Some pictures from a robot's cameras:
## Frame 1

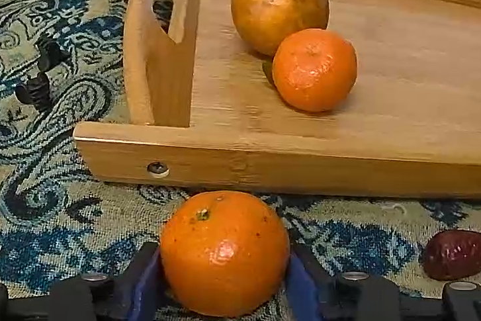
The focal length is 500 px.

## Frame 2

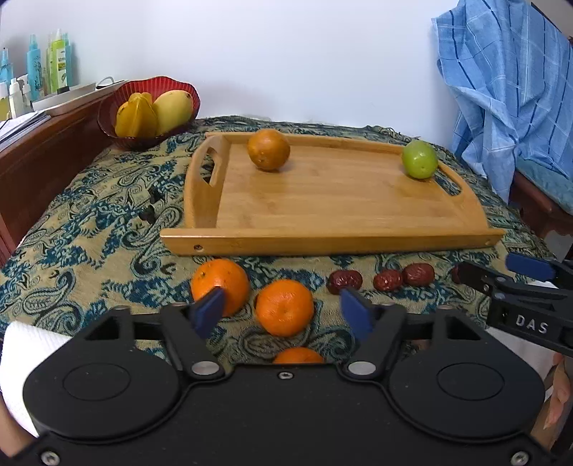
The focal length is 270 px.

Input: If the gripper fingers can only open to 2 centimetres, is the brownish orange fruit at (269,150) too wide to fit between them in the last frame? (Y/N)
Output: Y.
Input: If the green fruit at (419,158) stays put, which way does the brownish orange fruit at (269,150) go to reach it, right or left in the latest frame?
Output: Right.
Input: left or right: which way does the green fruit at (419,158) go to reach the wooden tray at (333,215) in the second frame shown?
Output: Left.
